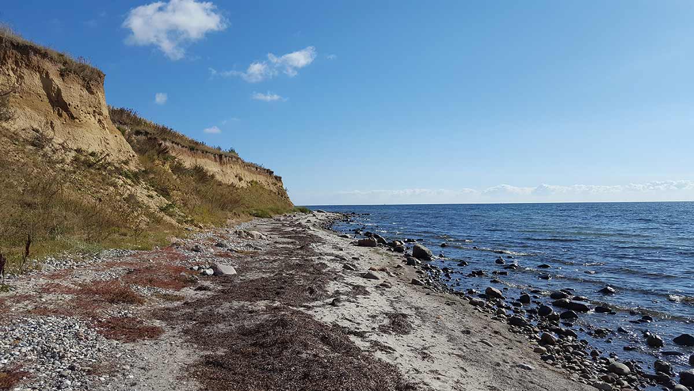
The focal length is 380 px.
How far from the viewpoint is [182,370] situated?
19.0 ft

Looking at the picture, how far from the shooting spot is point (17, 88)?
57.3 ft

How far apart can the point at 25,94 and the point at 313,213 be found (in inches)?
1987

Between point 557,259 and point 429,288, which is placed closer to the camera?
point 429,288

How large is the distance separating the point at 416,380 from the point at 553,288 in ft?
43.0

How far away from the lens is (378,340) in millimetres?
8367

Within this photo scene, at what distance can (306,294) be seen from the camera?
11227mm

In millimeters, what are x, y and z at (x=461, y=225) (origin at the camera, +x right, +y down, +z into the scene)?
(16349, 4200, 53406)

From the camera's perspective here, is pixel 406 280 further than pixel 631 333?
Yes

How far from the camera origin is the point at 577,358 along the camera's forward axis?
966cm

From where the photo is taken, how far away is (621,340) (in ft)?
35.9

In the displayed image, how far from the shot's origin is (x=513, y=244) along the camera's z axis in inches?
1238

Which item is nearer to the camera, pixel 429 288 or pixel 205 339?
pixel 205 339

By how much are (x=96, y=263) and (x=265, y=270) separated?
532 centimetres

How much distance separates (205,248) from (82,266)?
5680 mm

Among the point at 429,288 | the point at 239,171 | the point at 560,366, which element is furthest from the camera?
the point at 239,171

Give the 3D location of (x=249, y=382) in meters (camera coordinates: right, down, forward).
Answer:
(-1.46, 2.78, 5.61)

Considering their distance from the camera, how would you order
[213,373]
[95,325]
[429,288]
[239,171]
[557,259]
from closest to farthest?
[213,373] < [95,325] < [429,288] < [557,259] < [239,171]

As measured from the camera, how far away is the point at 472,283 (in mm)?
17719

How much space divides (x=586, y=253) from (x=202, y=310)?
86.5 feet

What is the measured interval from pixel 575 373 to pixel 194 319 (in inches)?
346

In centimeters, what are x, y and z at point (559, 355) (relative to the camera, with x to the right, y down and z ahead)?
(554, 416, 978)

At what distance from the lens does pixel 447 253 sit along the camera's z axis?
26.8m
